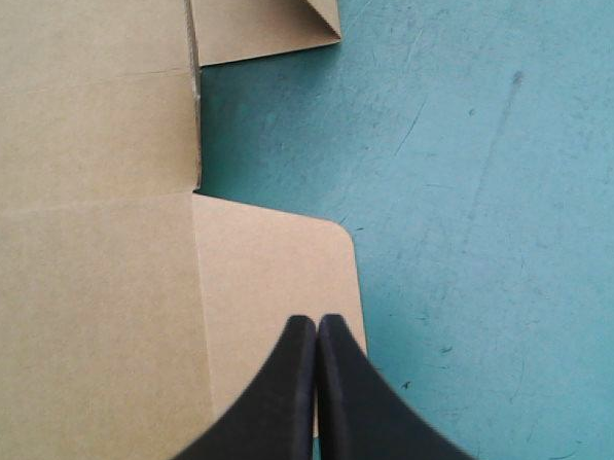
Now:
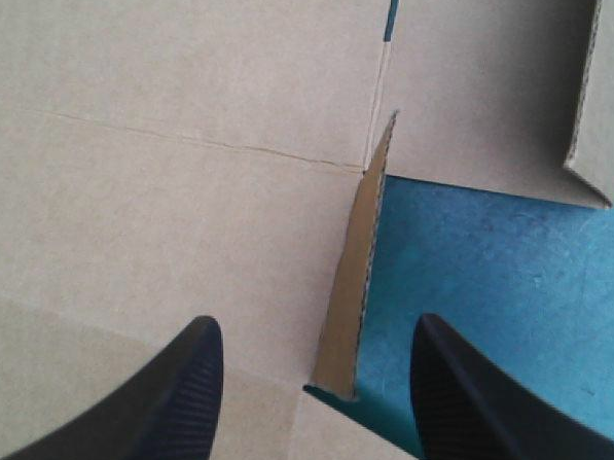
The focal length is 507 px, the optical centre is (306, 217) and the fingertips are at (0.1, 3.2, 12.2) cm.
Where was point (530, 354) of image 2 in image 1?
[327, 140]
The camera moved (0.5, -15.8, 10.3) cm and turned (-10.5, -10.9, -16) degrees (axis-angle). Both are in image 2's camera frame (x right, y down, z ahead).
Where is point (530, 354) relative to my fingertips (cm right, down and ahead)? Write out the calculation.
In image 1: (327, 140)
Lens distortion: small
With the camera's turn undone = (327, 140) rotated by (10.5, 10.9, 16) degrees = (464, 62)
Parallax in y = 62 - 354 = -292 px
Pixels from centre = 62 - 217 = -155 px
Depth = (focal length * move down - pixels from centre * move ahead) / parallax = (507 * (-15.8) - (-155) * 10.3) / (-292) = (-8010.6 - (-1596.5)) / (-292) = -6414.1 / (-292) = 22.0 cm
Right of the camera = (x - centre x) * depth / focal length = (530 - 306) * 22.0 / 507 = 9.7 cm
Down from the camera = (y - centre y) * depth / focal length = (354 - 217) * 22.0 / 507 = 5.9 cm
Offset = (right, down, depth) - fingertips = (9.7, 5.9, 22.0) - (0.1, 3.2, 12.2) = (9.6, 2.7, 9.8) cm
Between the fingers? no
